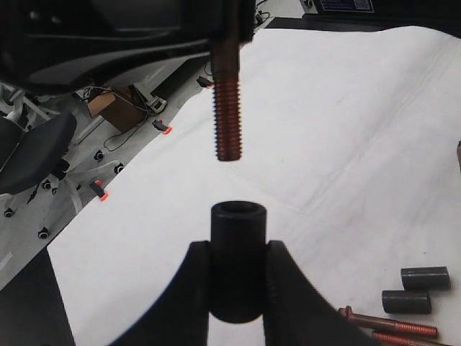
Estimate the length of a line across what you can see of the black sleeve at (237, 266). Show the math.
True size ≈ 3.6 cm
Edge pixels: (236, 323), (239, 201)
Apparent size = √((239 - 236)² + (323 - 201)²) = 122 px
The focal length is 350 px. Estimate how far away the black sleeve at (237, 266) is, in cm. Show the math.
Depth = focal length · true size / apparent size = 350 · 3.6 / 122 = 10.3 cm
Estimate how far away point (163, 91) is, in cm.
237.1
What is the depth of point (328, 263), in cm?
33.8
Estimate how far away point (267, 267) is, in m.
0.097
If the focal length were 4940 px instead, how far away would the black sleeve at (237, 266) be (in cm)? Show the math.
Depth = focal length · true size / apparent size = 4940 · 3.6 / 122 = 145.8 cm
